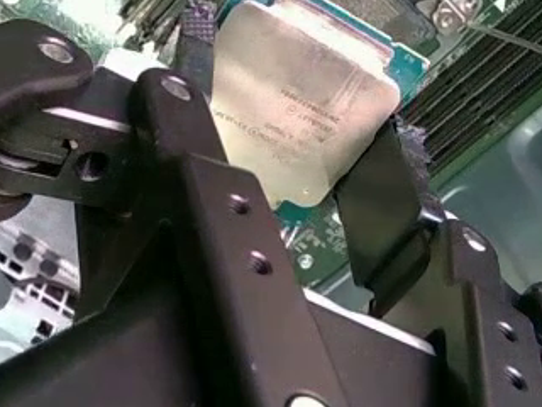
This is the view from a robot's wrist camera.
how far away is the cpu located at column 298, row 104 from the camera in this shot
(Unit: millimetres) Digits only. 145
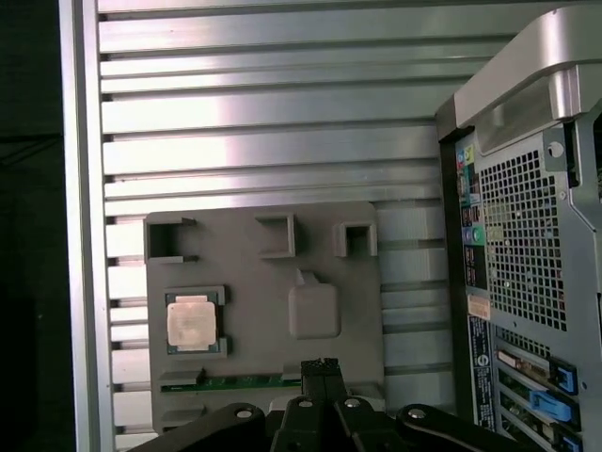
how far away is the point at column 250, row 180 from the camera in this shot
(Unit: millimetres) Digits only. 360
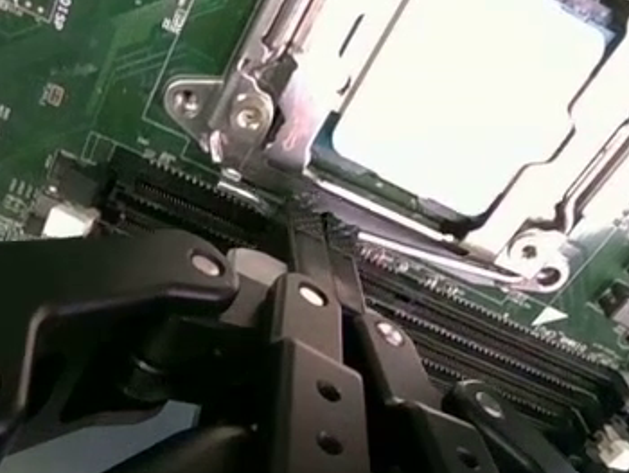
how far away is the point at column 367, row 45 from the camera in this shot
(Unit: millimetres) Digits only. 139
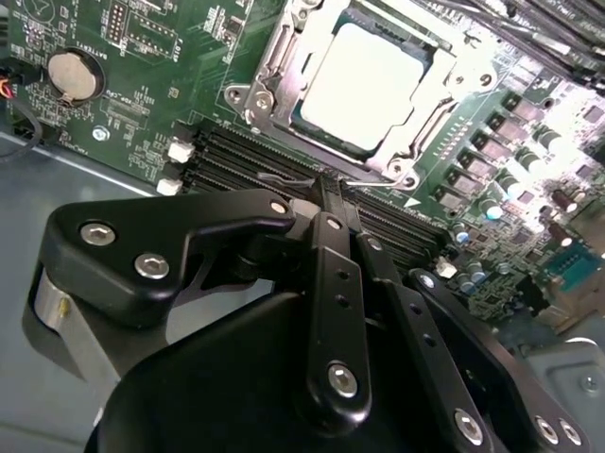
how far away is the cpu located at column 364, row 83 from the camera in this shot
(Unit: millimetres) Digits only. 155
